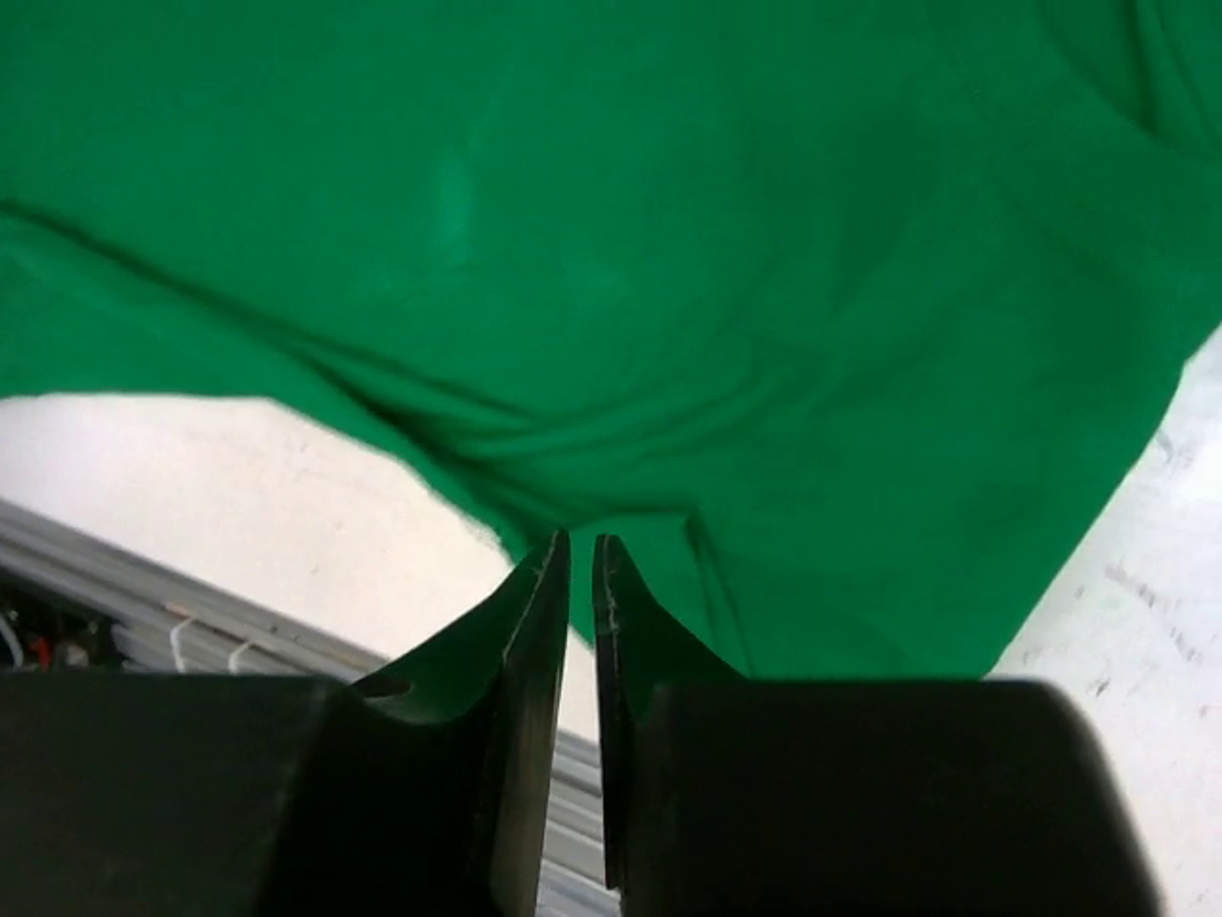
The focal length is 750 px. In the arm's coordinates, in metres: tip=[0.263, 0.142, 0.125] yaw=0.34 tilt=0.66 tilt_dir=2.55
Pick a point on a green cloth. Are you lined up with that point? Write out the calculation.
Green cloth: at (825, 297)
Going straight down, the gripper lands at: (735, 410)
Error right in the picture ≈ 0.025 m
Error up in the picture ≈ 0.038 m
Picture right, in the arm's axes = (cos(yaw), sin(yaw)) = (cos(0.34), sin(0.34)) = (0.943, 0.333)
Picture up, in the arm's axes = (-sin(yaw), cos(yaw)) = (-0.333, 0.943)
Move = error right × picture right + error up × picture up = 0.025 × (0.943, 0.333) + 0.038 × (-0.333, 0.943) = (0.011, 0.044) m
New position = tip + move = (0.263, 0.142) + (0.011, 0.044) = (0.274, 0.186) m
Length of the move = √(0.011² + 0.044²) = 0.045 m
Lined up (within 0.02 m)? 0.045 ≥ 0.02, so no
